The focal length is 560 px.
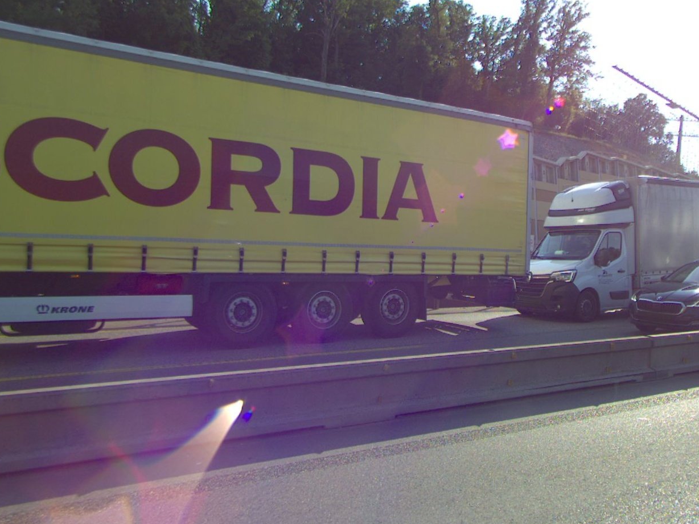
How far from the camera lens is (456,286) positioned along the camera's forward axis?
12297 millimetres

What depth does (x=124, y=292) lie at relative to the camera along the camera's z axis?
395 inches

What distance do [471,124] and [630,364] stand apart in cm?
535

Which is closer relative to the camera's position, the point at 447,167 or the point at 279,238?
the point at 279,238

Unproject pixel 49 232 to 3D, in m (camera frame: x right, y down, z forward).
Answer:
(-3.70, -0.36, 7.31)

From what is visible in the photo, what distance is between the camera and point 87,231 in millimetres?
7502

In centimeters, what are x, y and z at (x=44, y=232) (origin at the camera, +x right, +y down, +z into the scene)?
(-375, -36, 729)

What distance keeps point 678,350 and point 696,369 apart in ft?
0.99

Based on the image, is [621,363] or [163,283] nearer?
[621,363]

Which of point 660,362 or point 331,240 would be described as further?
point 331,240

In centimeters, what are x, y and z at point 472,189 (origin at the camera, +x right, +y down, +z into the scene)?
(230, -130, 1025)

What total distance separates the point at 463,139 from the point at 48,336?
7.55 meters

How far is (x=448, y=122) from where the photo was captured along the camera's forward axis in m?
10.0

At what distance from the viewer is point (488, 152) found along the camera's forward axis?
10.4 meters

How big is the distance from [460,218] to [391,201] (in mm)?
1491

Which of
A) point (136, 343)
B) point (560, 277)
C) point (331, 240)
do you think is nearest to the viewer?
point (136, 343)

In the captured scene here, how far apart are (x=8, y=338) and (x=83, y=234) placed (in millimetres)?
2636

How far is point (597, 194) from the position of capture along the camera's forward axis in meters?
12.6

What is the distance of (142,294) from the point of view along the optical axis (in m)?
10.1

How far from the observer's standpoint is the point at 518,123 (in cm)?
1077

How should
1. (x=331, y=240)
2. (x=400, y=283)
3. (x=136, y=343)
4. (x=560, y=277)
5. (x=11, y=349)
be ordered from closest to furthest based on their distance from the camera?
1. (x=11, y=349)
2. (x=136, y=343)
3. (x=331, y=240)
4. (x=400, y=283)
5. (x=560, y=277)

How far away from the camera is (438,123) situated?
9.92m

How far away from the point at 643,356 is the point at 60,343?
7967mm
